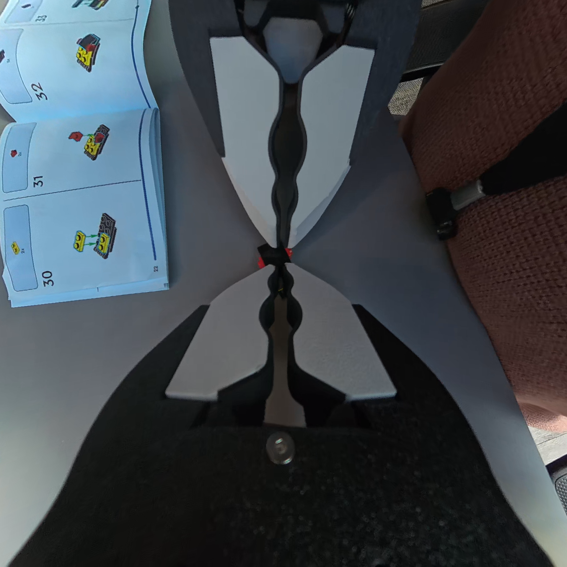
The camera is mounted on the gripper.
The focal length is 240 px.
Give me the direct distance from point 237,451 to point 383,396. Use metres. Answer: It comes to 0.039 metres.
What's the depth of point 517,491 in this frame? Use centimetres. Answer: About 14.4 centimetres from the camera.
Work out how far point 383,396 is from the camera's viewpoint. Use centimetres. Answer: Roughly 6.3 centimetres from the viewpoint.
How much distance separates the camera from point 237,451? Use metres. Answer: I'd say 0.049 metres.
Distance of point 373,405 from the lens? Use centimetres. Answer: It's roughly 6.1 centimetres from the lens.
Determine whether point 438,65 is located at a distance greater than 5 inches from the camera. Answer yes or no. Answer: Yes.
